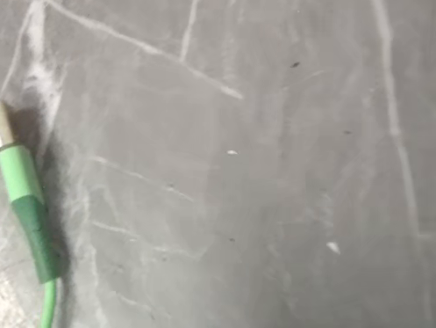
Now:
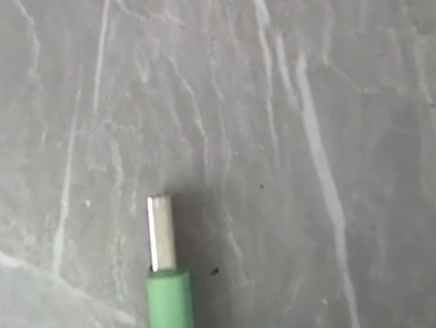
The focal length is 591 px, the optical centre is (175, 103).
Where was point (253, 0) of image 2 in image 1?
out of view
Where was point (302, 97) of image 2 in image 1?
out of view
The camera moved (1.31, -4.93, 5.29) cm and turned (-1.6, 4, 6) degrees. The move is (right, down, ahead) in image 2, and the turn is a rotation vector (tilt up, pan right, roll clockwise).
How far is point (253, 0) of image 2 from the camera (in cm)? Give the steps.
Same point in image 1: out of view, so can't triangulate
Depth ≈ 12.7 cm
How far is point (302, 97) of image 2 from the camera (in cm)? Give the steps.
Same point in image 1: out of view, so can't triangulate
Depth ≈ 12.2 cm
